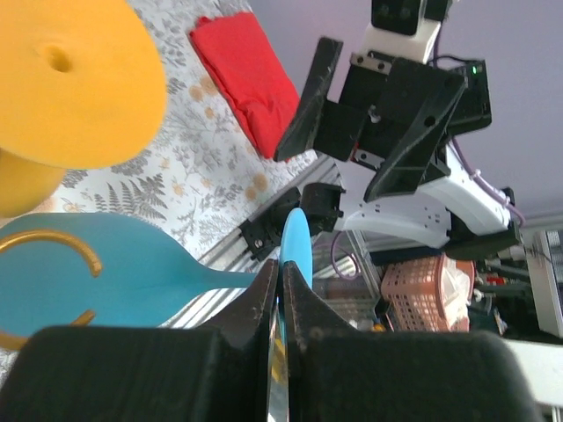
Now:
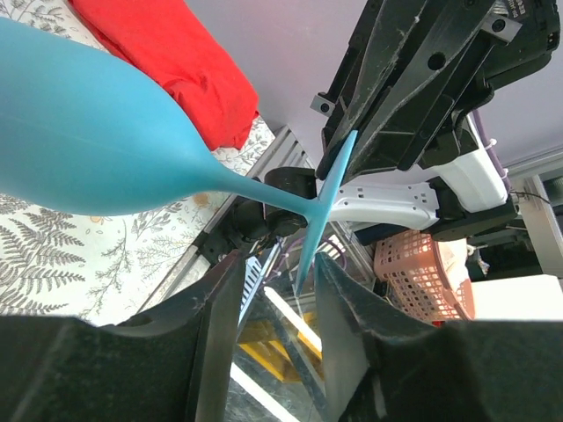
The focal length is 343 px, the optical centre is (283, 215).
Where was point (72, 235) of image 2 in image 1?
[162, 199]
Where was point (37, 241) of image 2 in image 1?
[141, 198]
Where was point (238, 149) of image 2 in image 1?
[286, 162]
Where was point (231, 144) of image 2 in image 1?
[282, 158]
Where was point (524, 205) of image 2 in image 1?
[531, 261]
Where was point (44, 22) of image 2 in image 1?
[171, 48]
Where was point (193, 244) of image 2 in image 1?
[239, 228]
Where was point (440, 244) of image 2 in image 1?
[443, 277]
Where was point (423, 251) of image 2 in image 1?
[427, 280]
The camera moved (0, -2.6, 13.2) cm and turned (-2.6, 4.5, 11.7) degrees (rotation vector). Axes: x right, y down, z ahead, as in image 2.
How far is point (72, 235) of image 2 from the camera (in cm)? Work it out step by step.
In image 1: (162, 199)
Lens distortion: small
With the camera's turn undone = (162, 199) rotated by (2.6, -4.5, -11.7) degrees = (128, 211)
Parallax in x = 128 - 72 = 56 px
Pixels from centre = 128 - 283 = -155 px
Depth = (focal length · move right - pixels from centre · move ahead) / parallax = (343 · 0 - (-155) · 13.2) / 56 = (0 - (-2046)) / 56 = 2046 / 56 = 36.5 cm
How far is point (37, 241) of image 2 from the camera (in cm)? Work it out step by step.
In image 1: (141, 198)
Lens distortion: small
With the camera's turn undone = (141, 198) rotated by (2.6, -4.5, -11.7) degrees = (106, 215)
Parallax in x = 106 - 37 = 69 px
Pixels from centre = 106 - 283 = -177 px
Depth = (focal length · move right - pixels from centre · move ahead) / parallax = (343 · 0 - (-177) · 13.2) / 69 = (0 - (-2336.4)) / 69 = 2336.4 / 69 = 33.9 cm
